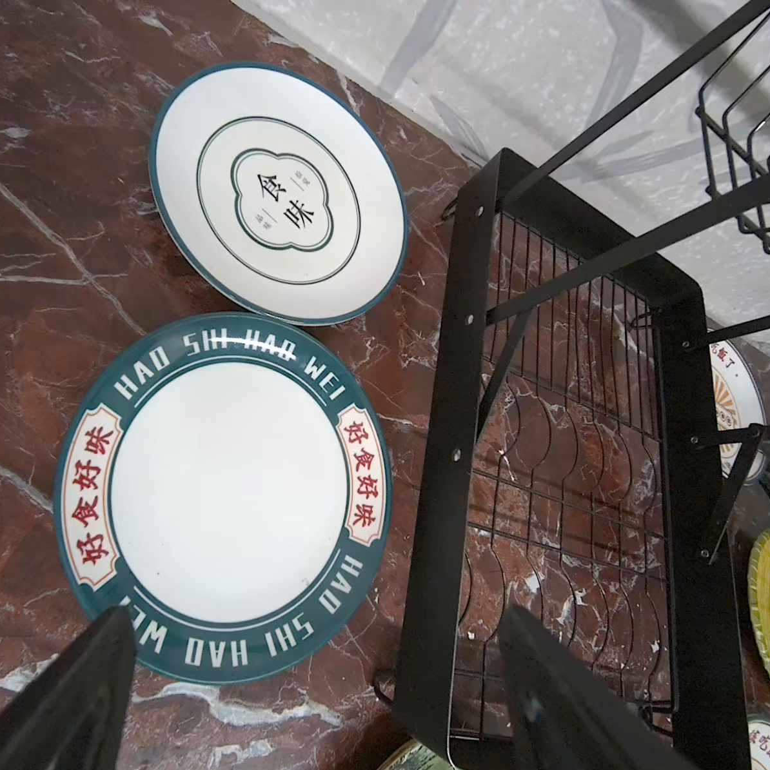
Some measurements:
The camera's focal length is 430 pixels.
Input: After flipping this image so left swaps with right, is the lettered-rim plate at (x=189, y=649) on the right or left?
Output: right
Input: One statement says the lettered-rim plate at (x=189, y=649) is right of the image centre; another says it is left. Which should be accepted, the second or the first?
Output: the second
